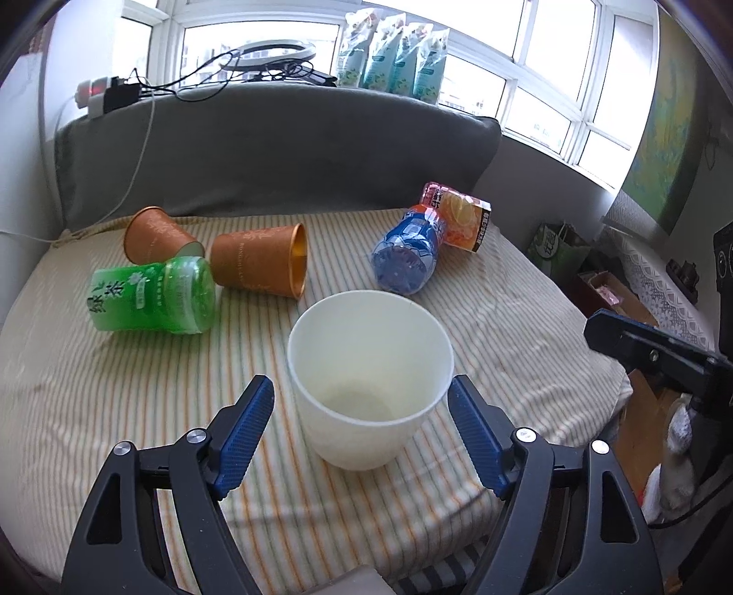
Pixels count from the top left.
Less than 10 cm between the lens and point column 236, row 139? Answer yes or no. No.
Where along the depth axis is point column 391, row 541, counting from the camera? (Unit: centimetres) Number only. 12.9
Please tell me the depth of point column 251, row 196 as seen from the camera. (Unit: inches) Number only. 16.2
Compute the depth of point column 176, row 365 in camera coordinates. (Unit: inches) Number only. 7.7
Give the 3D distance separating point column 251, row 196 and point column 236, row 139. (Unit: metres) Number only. 0.100
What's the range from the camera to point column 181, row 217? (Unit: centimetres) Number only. 36.8
